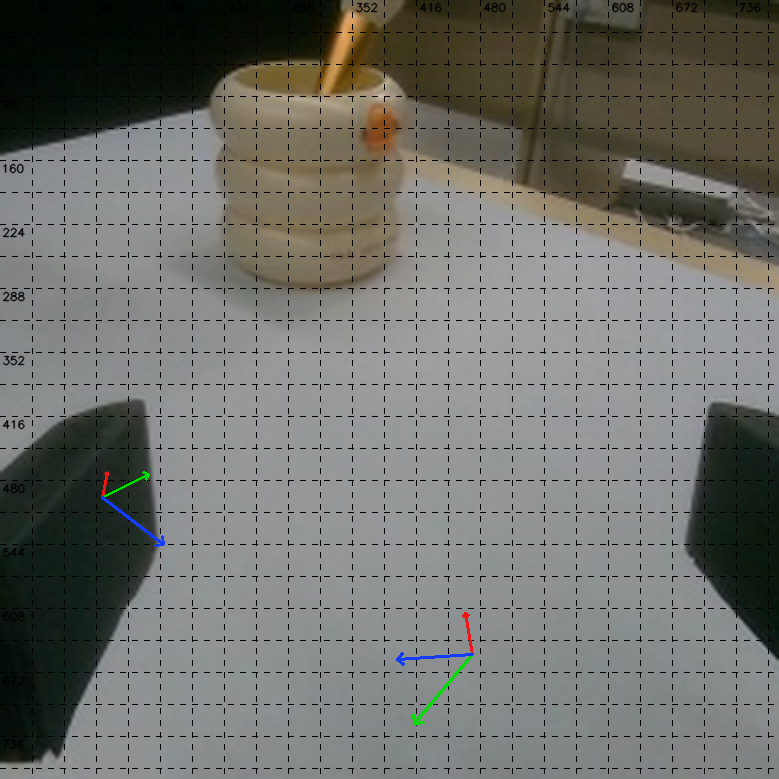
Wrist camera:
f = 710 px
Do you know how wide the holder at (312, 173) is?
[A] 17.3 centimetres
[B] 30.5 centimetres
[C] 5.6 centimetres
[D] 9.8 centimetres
D
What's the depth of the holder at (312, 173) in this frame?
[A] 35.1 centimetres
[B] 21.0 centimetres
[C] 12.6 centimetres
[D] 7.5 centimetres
A
